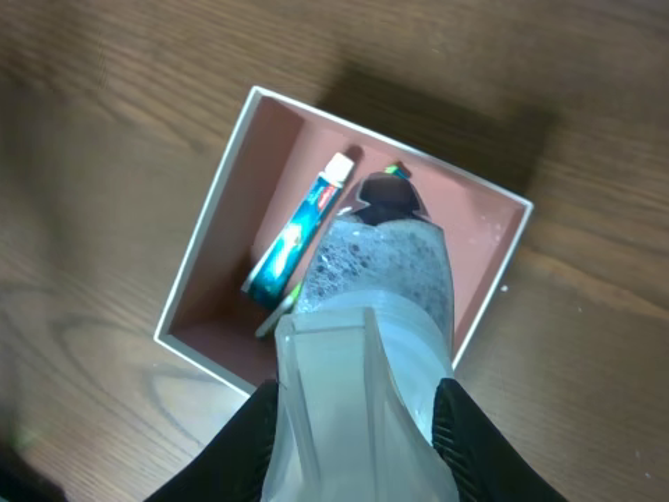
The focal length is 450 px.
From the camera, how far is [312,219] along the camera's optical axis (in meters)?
0.364

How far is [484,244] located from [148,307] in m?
0.312

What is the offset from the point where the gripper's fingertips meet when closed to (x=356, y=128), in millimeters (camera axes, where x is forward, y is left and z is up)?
(184, -8, 110)

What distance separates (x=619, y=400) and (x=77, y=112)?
53.7 centimetres

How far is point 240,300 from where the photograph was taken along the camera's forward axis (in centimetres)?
40.2

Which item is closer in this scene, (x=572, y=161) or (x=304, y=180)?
(x=572, y=161)

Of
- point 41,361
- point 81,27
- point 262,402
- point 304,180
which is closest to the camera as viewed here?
point 262,402

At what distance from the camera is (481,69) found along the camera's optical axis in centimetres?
33.8

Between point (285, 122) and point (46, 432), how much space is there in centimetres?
41.2

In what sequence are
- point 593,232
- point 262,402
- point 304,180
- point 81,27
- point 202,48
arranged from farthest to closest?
point 81,27
point 202,48
point 304,180
point 593,232
point 262,402

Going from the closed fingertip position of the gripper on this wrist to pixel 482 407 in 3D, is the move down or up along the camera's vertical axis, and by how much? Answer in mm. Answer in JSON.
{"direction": "down", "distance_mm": 89}

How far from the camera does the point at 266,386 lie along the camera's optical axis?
89 millimetres

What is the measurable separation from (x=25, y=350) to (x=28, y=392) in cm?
4.4

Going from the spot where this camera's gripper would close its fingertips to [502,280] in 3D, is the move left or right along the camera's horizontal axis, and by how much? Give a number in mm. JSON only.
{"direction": "right", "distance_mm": 124}

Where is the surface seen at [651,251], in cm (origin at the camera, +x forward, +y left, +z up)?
(30.9, -22.7, -0.1)

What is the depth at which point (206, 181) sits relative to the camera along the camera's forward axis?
41.3 centimetres

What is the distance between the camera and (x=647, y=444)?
31.5 cm

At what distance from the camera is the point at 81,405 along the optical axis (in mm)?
469

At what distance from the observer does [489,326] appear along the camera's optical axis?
34.5cm

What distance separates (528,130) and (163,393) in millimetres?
396

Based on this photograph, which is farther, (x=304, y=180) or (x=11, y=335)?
(x=11, y=335)

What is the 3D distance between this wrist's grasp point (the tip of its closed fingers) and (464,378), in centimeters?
28.4

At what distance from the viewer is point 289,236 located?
0.371 m

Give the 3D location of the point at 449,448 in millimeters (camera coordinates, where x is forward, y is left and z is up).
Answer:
(75, -19, -33)

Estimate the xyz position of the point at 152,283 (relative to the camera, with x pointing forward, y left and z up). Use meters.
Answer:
(0.436, 0.170, -0.031)

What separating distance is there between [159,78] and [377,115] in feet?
0.686

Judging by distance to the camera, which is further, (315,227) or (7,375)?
(7,375)
